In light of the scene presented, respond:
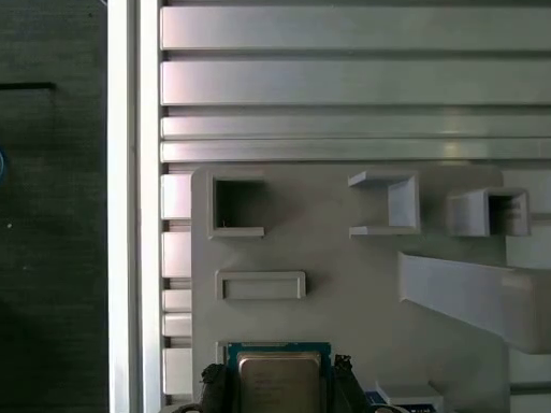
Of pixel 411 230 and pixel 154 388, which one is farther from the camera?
pixel 154 388

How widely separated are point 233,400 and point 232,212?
157mm

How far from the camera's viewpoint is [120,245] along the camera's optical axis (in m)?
0.288

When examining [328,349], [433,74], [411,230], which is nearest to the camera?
[328,349]

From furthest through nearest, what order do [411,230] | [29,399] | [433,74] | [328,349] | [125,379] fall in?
[29,399] → [433,74] → [125,379] → [411,230] → [328,349]

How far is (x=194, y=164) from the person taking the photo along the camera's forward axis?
11.73 inches

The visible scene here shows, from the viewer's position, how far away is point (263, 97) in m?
0.302

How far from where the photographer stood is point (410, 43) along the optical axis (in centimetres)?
31.2

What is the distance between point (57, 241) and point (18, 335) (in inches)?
10.48

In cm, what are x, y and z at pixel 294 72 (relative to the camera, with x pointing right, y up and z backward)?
(1.3, 9.5, -30.5)

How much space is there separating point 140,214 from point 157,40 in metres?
0.123

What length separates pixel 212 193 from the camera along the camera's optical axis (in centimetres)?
25.0

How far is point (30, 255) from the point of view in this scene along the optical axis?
109.8cm

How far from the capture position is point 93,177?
1.123 m

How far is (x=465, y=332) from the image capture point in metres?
0.298

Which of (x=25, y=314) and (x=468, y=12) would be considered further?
(x=25, y=314)

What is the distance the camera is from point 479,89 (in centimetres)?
31.5

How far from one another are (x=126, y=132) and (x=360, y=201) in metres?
0.169

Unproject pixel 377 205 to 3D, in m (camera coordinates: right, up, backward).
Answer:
(0.070, 0.000, -0.297)

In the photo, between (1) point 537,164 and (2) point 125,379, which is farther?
(1) point 537,164

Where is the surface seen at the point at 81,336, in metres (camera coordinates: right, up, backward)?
(-0.515, -0.343, -1.090)

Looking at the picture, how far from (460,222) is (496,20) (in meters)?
0.154

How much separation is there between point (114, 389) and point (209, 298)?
0.092m
